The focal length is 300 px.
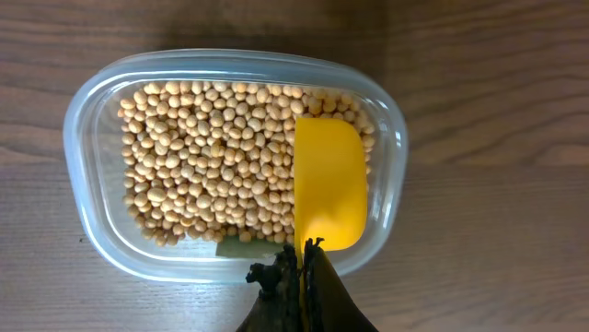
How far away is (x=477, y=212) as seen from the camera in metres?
0.260

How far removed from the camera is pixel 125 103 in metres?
0.145

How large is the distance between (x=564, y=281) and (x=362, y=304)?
0.695 feet

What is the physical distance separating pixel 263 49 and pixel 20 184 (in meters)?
0.197

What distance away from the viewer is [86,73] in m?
0.188

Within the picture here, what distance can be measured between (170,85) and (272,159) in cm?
6.4

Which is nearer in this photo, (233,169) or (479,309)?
(233,169)

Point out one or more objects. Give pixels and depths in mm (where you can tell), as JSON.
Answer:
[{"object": "beans", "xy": [203, 157], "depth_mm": 161}, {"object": "yellow scoop", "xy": [330, 195]}, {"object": "clear container", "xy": [84, 166]}]

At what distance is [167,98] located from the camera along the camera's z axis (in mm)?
153

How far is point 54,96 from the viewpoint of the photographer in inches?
7.51

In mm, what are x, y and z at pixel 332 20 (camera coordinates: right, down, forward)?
(26, -92, 191)

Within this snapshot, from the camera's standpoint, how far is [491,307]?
0.305 metres

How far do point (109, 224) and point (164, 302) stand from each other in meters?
0.142

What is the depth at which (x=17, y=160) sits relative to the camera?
203 mm

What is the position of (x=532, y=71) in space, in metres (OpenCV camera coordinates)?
(0.178, -0.069, 0.219)

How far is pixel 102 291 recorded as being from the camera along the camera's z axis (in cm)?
25.1

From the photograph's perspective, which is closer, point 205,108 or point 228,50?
point 228,50

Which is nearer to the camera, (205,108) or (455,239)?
(205,108)
